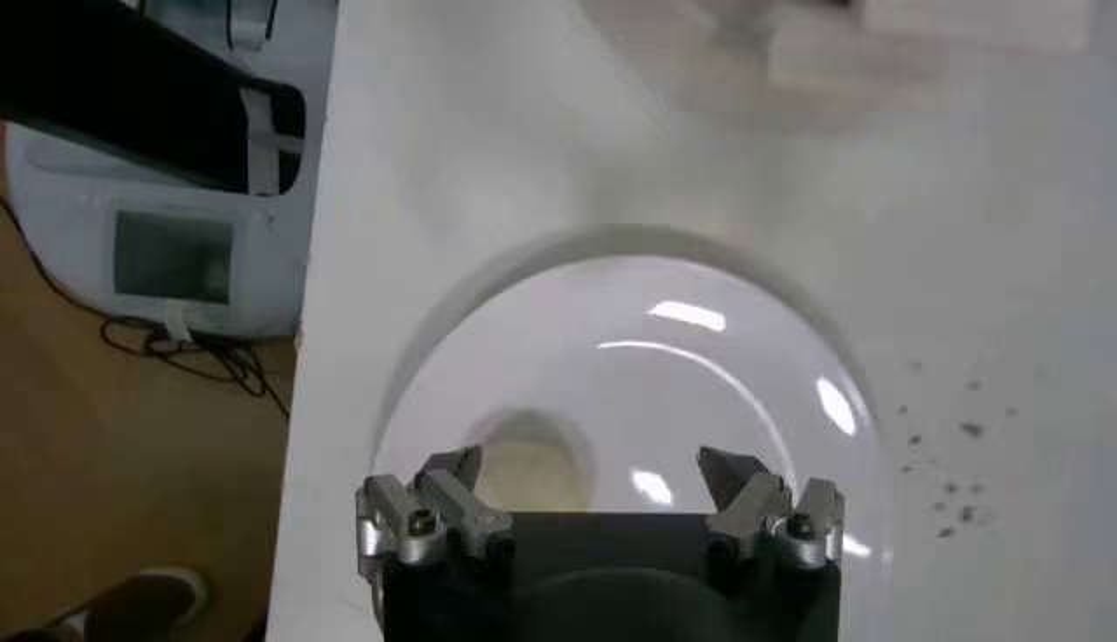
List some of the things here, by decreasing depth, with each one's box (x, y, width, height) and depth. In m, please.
1. white plate: [375, 256, 517, 386]; 0.354 m
2. beige round object: [475, 412, 115, 99]; 0.345 m

